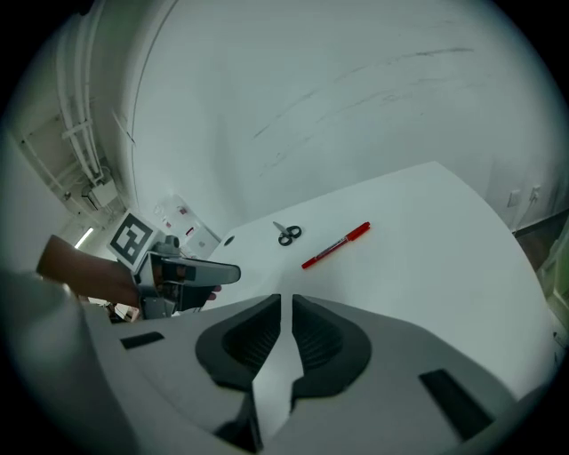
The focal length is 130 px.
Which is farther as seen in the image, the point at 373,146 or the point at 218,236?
the point at 218,236

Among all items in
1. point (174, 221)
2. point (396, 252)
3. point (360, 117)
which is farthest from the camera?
point (174, 221)

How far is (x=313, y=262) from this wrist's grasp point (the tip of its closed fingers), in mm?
137

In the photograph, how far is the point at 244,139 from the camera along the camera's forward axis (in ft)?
1.878

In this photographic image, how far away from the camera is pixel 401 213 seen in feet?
0.641

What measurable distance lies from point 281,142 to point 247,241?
1.452ft

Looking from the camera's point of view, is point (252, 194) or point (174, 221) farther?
point (174, 221)

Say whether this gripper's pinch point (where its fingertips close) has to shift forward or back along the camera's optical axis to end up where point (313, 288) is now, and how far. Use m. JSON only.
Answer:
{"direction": "forward", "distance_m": 0.090}

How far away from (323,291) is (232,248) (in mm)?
428

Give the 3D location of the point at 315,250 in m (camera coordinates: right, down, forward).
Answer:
(0.057, 0.044, 0.259)

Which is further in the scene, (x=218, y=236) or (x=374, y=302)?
(x=218, y=236)

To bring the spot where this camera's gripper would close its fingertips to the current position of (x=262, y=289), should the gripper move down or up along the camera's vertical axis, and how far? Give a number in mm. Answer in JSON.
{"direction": "down", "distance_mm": 71}

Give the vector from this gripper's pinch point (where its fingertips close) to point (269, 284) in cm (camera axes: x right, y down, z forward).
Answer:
(-2.5, 6.0, 14.8)

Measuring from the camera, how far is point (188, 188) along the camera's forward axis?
1.014 meters

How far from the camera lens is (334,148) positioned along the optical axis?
473 mm

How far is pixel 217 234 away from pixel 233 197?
654 millimetres

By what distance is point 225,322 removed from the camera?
0.060 meters

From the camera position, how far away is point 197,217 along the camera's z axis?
1.286 metres

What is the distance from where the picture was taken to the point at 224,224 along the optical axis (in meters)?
1.155

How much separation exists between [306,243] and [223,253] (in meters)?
0.396

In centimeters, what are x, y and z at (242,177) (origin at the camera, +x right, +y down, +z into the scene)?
(-25.4, -29.4, 73.5)

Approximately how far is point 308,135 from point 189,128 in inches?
28.56

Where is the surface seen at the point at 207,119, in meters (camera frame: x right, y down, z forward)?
(-0.418, -0.578, 0.542)

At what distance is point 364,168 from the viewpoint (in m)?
0.475

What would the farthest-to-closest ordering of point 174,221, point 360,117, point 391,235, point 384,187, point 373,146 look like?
point 174,221
point 373,146
point 360,117
point 384,187
point 391,235

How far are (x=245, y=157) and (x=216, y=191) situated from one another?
1.335ft

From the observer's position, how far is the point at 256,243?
424 millimetres
